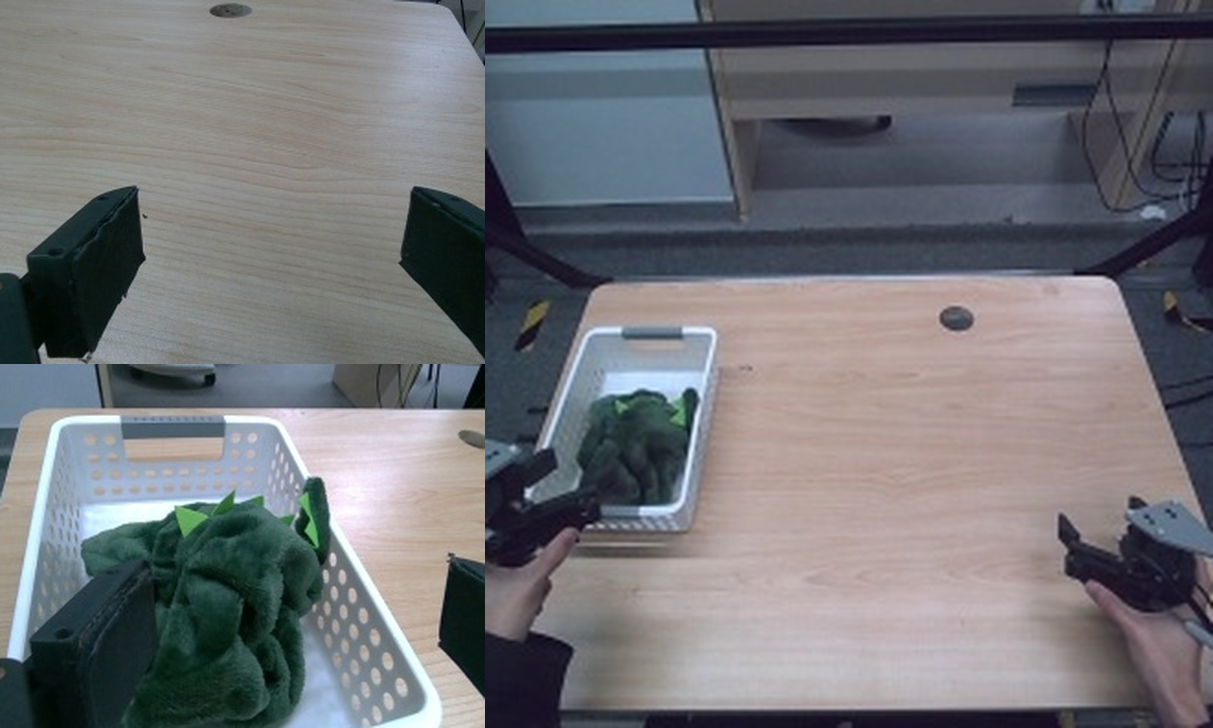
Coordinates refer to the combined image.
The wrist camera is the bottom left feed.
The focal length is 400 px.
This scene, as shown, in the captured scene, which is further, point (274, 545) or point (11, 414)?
point (11, 414)

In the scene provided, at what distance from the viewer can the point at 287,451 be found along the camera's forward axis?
304 millimetres

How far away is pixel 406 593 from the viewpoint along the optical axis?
308 mm

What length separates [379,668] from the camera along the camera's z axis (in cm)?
19.9

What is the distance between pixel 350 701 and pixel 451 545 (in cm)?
20.2

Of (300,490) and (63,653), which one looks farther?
(300,490)

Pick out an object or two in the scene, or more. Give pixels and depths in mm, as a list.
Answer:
- plush toy (235,587): 173 mm
- basket (383,642): 195 mm

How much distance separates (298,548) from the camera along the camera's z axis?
0.20 m

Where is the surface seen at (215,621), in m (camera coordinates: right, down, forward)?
(-0.011, 0.032, 0.167)

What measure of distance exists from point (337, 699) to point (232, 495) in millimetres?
137

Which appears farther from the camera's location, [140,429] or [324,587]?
[140,429]

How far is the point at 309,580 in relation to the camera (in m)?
0.22

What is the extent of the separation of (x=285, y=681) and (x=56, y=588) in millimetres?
135

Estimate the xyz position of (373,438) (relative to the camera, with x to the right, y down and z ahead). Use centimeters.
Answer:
(16.1, -13.1, 48.4)

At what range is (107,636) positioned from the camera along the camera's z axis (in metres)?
0.07

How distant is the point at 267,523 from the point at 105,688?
0.428 ft

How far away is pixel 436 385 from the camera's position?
1847mm

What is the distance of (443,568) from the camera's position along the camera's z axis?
33.2 centimetres
